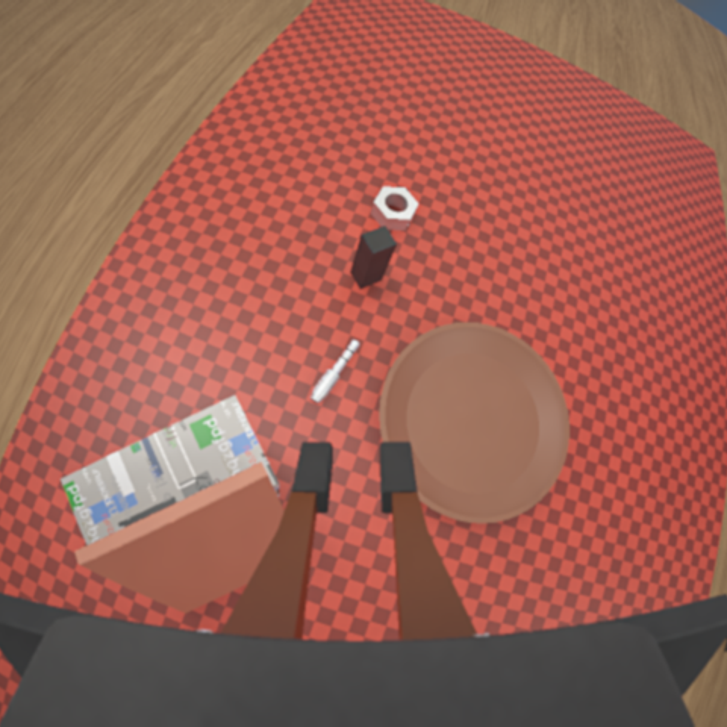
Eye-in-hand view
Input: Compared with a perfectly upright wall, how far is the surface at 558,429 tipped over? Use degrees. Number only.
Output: 60
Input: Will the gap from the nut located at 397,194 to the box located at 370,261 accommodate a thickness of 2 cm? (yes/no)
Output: Yes.
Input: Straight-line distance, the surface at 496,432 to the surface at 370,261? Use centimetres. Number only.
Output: 15
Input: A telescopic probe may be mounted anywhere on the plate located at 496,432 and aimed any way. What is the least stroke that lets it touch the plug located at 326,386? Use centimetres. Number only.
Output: 3
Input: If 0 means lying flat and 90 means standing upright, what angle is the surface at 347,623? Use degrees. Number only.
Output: 0
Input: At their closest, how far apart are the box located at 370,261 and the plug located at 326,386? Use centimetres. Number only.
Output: 4
